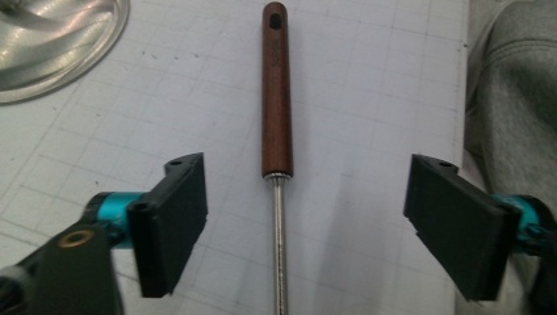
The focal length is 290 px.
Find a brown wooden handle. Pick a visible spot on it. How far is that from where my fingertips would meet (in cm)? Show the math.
Where the fingertips would meet: pixel (302, 176), depth ~ 11.4 cm
Brown wooden handle: pixel (277, 163), depth ~ 14.9 cm
Ahead = object depth - fingertip depth = 14.9 - 11.4 = 3.5 cm
Right of the fingertips ~ -1.0 cm
Down from the fingertips ~ -0.4 cm
Distance = sqrt(ahead**2 + right**2 + down**2) = sqrt(3.5**2 + (-1.0)**2 + (-0.4)**2) = 3.7 cm
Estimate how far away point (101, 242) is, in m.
0.061
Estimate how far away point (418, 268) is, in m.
0.140
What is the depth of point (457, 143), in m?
0.167
